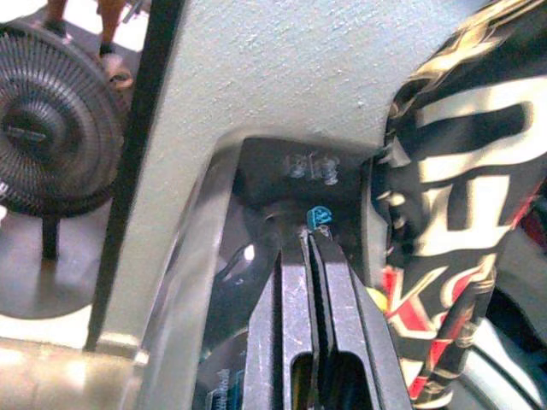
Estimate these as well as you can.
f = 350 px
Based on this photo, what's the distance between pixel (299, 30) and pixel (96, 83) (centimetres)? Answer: Approximately 35.7 centimetres
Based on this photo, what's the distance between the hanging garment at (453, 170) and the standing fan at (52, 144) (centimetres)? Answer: Approximately 68.7 centimetres
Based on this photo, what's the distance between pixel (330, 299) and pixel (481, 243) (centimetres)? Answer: Approximately 8.6 centimetres
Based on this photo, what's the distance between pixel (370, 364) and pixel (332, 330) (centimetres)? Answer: Approximately 0.9 centimetres
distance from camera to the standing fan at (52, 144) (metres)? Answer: Approximately 0.622 metres
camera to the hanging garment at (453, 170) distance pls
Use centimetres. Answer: Approximately 13.1 centimetres
